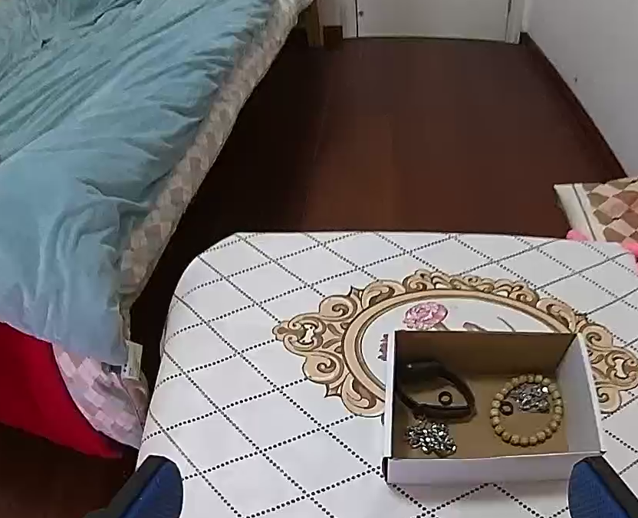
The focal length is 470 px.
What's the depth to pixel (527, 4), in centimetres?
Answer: About 205.0 centimetres.
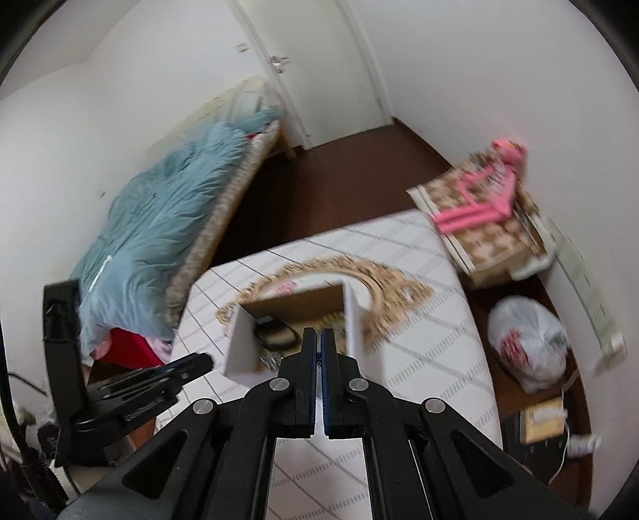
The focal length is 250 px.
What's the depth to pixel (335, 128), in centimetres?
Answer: About 212.9 centimetres.
